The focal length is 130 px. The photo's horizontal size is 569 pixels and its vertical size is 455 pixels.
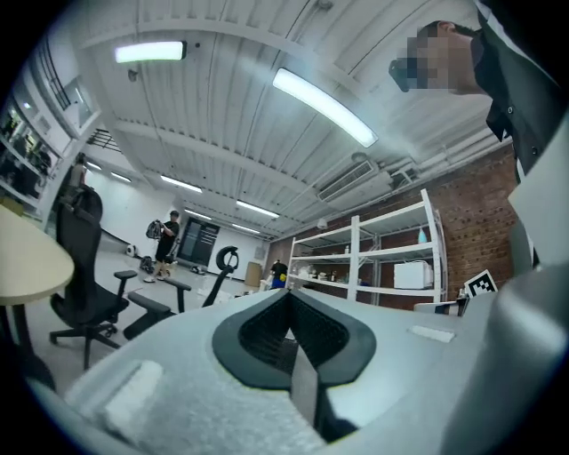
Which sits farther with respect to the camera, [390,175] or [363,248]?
[363,248]

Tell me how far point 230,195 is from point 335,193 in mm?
2934

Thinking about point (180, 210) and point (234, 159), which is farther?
point (180, 210)

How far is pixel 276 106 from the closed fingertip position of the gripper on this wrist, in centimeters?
193.3

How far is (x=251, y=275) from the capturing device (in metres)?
5.76

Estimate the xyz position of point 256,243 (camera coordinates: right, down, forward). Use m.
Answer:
(-1.375, 0.934, 6.107)

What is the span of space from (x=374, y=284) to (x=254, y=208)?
2.97 metres

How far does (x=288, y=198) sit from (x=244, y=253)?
369.4cm

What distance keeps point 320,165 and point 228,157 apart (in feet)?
5.27

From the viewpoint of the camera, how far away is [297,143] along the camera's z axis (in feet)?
5.96

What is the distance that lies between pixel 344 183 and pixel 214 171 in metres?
2.77

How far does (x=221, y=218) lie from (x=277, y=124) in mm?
4561

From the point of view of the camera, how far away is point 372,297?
1.61 m

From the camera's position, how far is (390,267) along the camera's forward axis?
158.6cm

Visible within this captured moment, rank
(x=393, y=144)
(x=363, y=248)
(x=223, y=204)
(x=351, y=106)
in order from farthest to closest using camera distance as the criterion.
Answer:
(x=223, y=204)
(x=363, y=248)
(x=393, y=144)
(x=351, y=106)

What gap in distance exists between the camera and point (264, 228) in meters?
5.94

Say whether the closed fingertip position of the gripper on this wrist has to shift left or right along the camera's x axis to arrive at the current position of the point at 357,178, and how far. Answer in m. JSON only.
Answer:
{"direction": "right", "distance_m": 1.081}

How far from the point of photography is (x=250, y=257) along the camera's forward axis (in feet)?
19.31

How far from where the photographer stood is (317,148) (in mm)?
1830

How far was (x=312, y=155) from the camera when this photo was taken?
1.97 meters

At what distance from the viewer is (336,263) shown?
2598 millimetres

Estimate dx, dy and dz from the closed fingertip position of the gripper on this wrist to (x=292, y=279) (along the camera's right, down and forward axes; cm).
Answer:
(15.6, 146.3, 337.2)

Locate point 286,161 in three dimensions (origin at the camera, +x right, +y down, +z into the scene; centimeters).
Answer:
(1.2, -109.4, 220.8)

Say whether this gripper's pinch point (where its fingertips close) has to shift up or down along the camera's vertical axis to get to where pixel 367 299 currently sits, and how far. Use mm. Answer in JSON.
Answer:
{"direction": "down", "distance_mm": 1124}

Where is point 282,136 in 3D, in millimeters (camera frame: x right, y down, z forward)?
(-55, -1279, 1750)

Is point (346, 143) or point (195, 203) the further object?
point (195, 203)

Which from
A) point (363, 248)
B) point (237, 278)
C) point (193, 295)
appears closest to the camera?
point (363, 248)
